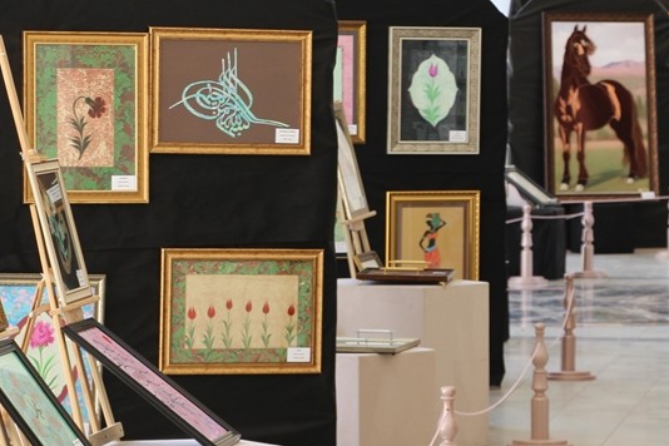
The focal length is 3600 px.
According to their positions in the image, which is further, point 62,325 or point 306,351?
point 306,351

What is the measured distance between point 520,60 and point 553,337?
3999 mm

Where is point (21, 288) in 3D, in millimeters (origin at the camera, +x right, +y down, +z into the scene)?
(-1010, 213, 11688)

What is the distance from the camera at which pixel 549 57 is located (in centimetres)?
2520

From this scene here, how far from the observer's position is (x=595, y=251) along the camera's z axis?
30287mm

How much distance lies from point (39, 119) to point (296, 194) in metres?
1.00

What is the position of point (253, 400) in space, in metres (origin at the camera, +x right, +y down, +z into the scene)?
(-0.28, 0.62, 12.55)

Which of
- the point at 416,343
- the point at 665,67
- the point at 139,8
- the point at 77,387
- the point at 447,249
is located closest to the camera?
the point at 77,387

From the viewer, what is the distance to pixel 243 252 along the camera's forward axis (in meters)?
12.4

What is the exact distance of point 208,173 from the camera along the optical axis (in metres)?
12.3

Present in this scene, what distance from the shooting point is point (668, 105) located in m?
25.9

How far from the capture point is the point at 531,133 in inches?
995

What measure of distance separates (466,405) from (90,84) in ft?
14.5

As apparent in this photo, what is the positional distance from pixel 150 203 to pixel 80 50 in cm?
62

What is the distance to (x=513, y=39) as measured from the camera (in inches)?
996

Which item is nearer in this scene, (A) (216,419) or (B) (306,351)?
(A) (216,419)

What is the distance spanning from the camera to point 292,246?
1248 centimetres

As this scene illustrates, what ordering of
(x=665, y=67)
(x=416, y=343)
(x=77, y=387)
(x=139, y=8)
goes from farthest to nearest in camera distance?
1. (x=665, y=67)
2. (x=416, y=343)
3. (x=139, y=8)
4. (x=77, y=387)

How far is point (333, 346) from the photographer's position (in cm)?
1262

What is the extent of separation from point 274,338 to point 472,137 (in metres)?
5.40

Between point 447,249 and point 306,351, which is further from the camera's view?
point 447,249

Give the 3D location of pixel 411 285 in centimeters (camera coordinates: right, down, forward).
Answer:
(34, 27, 1568)

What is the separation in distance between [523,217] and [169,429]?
43.6ft
